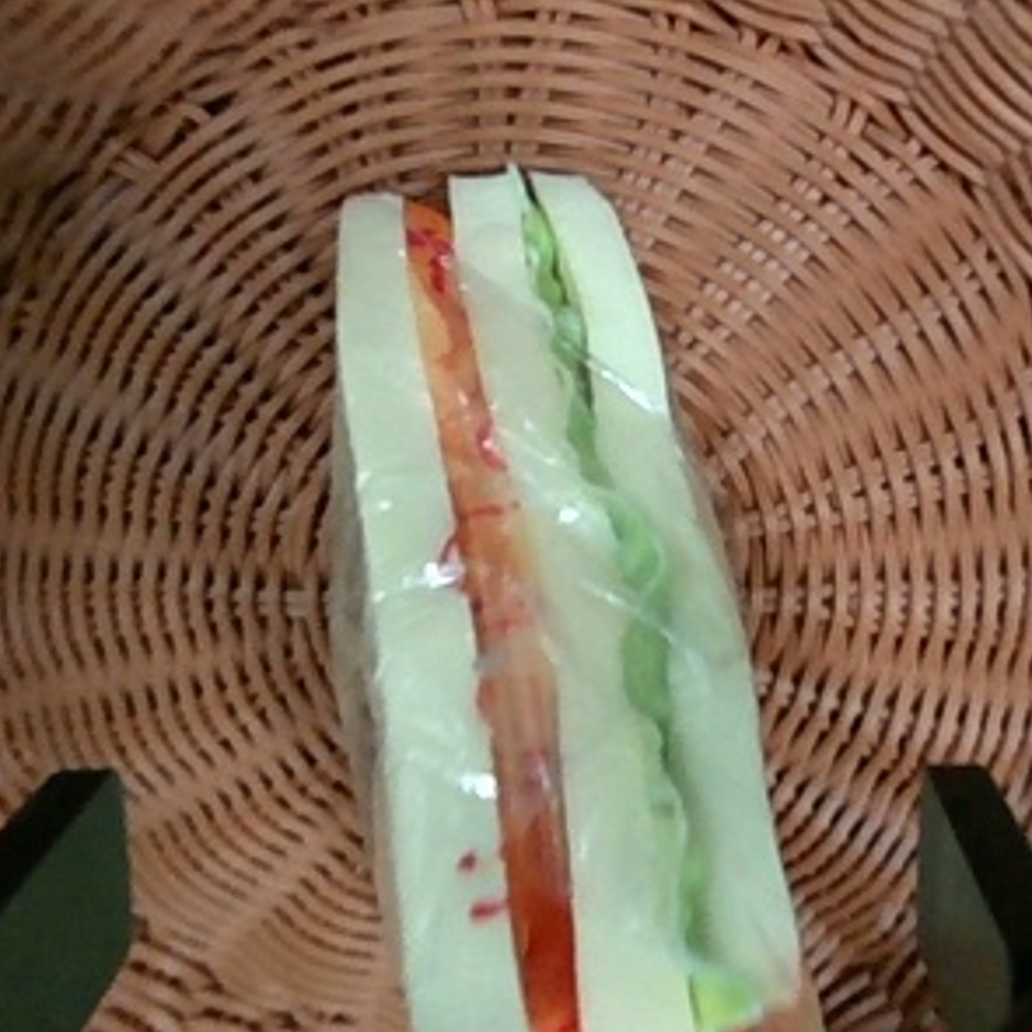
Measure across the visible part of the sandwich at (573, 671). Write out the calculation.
Actual size ≈ 5.0 cm
Edge pixels: (360, 714), (741, 639)
Size in pixels = √((741 − 360)² + (714 − 639)²) = 388 px
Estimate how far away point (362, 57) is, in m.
0.25
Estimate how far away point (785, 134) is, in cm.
25.0
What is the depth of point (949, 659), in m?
0.26
